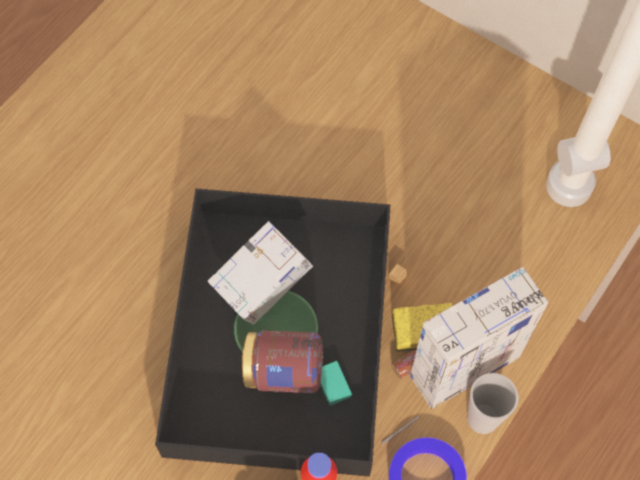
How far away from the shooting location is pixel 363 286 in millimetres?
1667

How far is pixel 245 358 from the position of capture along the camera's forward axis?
58.97 inches

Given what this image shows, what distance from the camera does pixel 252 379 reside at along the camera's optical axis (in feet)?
4.938

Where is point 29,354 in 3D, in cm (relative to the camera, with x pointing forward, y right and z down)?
(162.0, -43.5, 17.1)

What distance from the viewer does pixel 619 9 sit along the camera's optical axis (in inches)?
63.53

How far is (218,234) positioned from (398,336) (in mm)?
331

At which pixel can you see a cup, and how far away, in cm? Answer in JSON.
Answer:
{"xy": [491, 402], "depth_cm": 157.3}

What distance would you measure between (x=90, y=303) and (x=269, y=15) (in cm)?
60.1

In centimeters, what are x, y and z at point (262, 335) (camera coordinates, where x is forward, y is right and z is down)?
(151.4, -8.0, 13.4)

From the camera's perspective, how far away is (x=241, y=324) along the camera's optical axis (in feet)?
5.294

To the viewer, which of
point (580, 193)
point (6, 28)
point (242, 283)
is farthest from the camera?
point (6, 28)

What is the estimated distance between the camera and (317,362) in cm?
149.8

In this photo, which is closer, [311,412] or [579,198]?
[311,412]

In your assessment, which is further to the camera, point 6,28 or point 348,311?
point 6,28

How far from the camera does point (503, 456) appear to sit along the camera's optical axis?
234.4 centimetres

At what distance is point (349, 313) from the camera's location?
1648 mm

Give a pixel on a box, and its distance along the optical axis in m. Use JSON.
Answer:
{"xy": [476, 337], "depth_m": 1.396}

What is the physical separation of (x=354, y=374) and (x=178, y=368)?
0.262 metres

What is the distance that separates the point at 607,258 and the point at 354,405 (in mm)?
465
